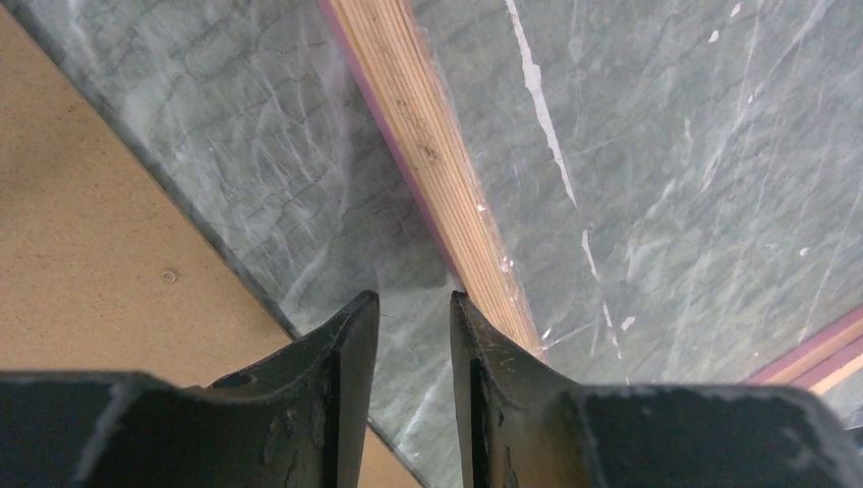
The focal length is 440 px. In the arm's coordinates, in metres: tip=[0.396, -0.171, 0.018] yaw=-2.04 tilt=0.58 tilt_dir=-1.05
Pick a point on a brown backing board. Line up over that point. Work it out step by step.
Brown backing board: at (97, 234)
Spot straight below the gripper: (406, 289)
Offset right in the picture ≈ -0.083 m
Offset up in the picture ≈ 0.034 m
Picture right, in the arm's axes = (cos(yaw), sin(yaw)) = (cos(-2.04), sin(-2.04)) = (-0.452, -0.892)
Picture up, in the arm's axes = (-sin(yaw), cos(yaw)) = (0.892, -0.452)
Move = offset right × picture right + offset up × picture up = -0.083 × (-0.452, -0.892) + 0.034 × (0.892, -0.452) = (0.068, 0.059) m
New position = tip + move = (0.396, -0.171) + (0.068, 0.059) = (0.464, -0.112) m
Distance to move = √(0.068² + 0.059²) = 0.090 m
Lined up before moving (within 0.02 m)? 0.090 ≥ 0.02, so no
